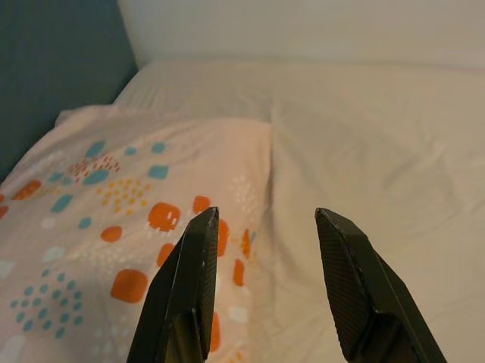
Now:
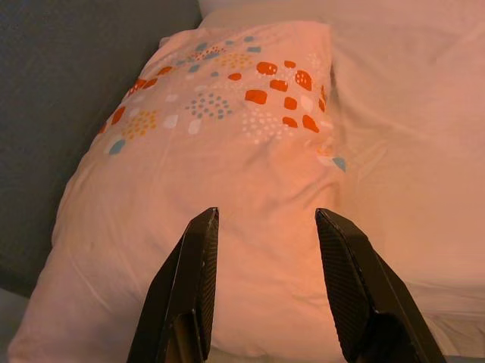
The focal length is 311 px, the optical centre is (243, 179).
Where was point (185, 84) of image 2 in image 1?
[35, 238]
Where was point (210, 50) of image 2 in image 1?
[100, 163]
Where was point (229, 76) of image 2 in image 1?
[103, 232]
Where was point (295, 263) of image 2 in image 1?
out of view
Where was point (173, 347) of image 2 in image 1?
on the gripper
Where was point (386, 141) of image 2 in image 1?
[323, 307]
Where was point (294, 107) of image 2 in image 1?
hidden
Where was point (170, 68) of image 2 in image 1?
[38, 187]
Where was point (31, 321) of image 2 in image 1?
out of view
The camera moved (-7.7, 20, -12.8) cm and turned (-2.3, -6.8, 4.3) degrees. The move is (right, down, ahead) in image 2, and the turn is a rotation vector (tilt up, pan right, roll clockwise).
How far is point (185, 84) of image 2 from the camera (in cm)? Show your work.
Same point in image 1: (35, 238)
Lens distortion: small
With the camera's turn undone = (35, 238) rotated by (2.3, 6.8, -4.3) degrees = (90, 235)
Shift in y = 235 − 84 = 151 px
Pixels from centre = 235 − 179 = 56 px
Depth = (focal length × move down − pixels from centre × move ahead) ÷ shift = (311 × 20 − 56 × (-12.8)) ÷ 151 = (6220 − (-716.8)) ÷ 151 = 6936.8 ÷ 151 = 45.9 cm
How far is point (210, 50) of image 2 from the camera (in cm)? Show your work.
Same point in image 1: (100, 163)
Lens distortion: small
With the camera's turn undone = (100, 163) rotated by (2.3, 6.8, -4.3) degrees = (141, 160)
Shift in y = 160 − 50 = 110 px
Pixels from centre = 160 − 179 = -19 px
Depth = (focal length × move down − pixels from centre × move ahead) ÷ shift = (311 × 20 − (-19) × (-12.8)) ÷ 110 = (6220 − 243.2) ÷ 110 = 5976.8 ÷ 110 = 54.3 cm
